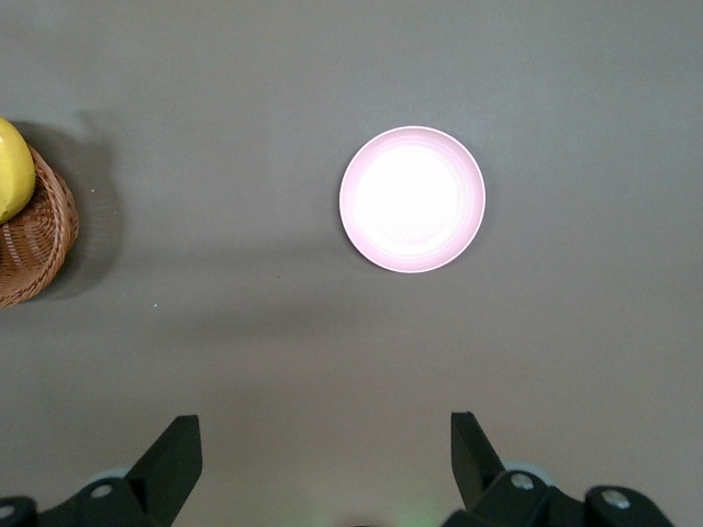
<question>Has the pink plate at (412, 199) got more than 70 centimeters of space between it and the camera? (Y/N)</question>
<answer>N</answer>
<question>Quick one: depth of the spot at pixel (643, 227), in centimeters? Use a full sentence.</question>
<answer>In camera coordinates, the spot at pixel (643, 227) has a depth of 59.5 centimeters.</answer>
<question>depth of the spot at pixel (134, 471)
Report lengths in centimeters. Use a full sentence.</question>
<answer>Measured from the camera, the spot at pixel (134, 471) is 11.5 centimeters away.</answer>
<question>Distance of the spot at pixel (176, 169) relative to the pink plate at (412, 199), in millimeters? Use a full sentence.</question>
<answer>In the real scene, the pink plate at (412, 199) and the spot at pixel (176, 169) are separated by 331 millimeters, point to point.</answer>
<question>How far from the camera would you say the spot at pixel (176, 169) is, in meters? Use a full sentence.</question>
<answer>The range from the camera to the spot at pixel (176, 169) is 0.590 meters.</answer>
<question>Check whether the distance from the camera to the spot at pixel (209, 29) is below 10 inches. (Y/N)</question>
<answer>N</answer>
